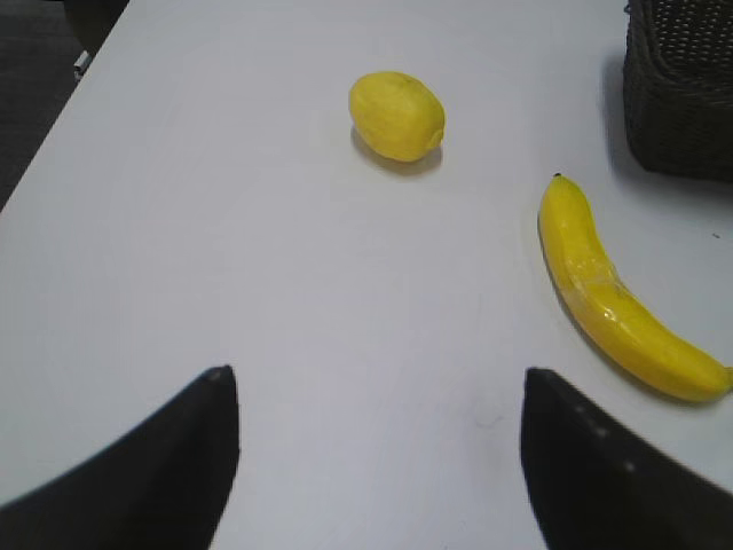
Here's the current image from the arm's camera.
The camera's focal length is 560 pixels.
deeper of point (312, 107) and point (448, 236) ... point (312, 107)
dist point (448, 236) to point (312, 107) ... 20.8 cm
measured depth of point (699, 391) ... 35.9 cm
